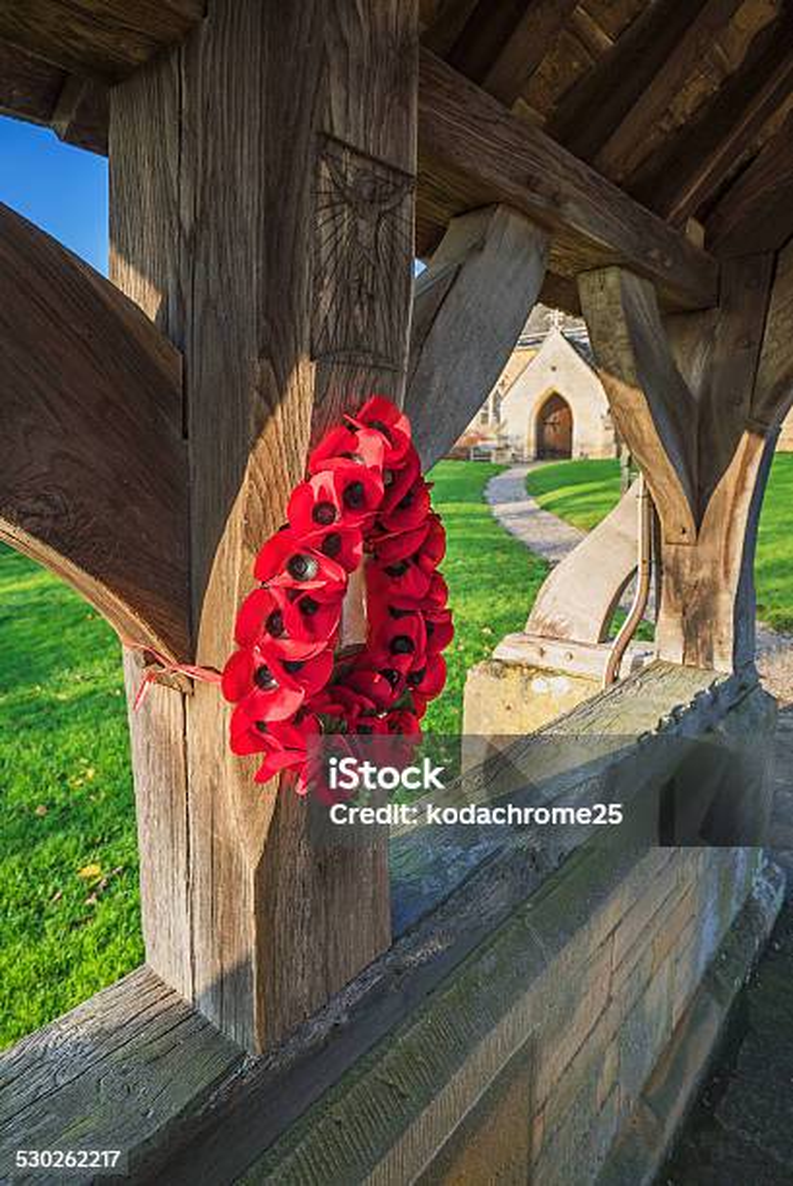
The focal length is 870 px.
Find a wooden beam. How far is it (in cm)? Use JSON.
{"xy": [708, 444], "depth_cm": 236.2}
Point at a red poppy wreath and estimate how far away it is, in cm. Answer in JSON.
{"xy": [315, 586], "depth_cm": 93.5}
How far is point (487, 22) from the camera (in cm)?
133.4
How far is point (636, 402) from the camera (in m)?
2.050
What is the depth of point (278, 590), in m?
0.941
